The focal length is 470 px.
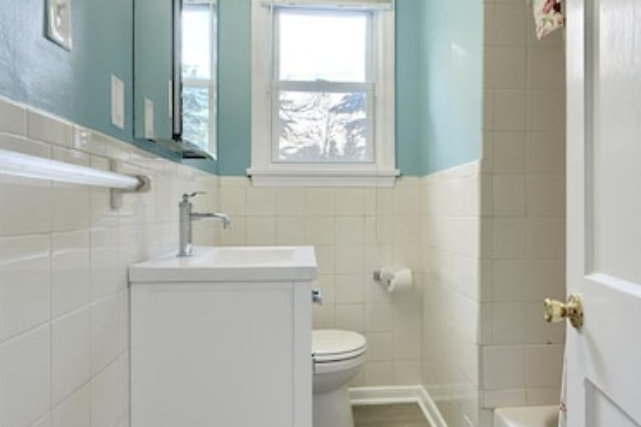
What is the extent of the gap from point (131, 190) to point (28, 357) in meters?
0.42

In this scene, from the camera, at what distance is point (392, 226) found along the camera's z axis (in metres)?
2.53

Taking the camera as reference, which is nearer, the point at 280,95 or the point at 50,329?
the point at 50,329

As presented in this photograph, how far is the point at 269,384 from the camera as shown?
1.27 metres

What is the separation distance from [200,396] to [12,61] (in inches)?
35.1

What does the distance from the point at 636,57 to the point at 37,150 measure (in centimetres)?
91

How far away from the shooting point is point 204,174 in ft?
7.24

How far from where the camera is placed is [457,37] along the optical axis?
6.33 feet

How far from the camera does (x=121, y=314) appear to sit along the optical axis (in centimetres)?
119

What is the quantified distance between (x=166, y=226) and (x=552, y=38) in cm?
153

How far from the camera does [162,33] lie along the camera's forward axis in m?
1.43

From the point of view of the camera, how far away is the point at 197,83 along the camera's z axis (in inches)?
74.0

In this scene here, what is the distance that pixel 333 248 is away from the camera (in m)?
2.52

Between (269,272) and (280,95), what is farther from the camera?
(280,95)

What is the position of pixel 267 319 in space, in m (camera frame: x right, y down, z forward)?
(-0.13, 0.28, 1.26)

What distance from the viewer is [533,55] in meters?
1.68

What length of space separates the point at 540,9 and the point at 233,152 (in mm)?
1652

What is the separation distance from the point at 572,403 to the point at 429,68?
1.85m

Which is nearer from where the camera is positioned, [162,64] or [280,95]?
[162,64]

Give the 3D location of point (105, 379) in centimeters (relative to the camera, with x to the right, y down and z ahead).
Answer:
(-47, 36, 109)

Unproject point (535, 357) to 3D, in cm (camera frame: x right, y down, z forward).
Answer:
(79, 52, 170)

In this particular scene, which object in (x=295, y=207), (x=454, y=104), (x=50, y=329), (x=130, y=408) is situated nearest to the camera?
(x=50, y=329)

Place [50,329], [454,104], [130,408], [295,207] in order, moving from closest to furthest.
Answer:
[50,329], [130,408], [454,104], [295,207]
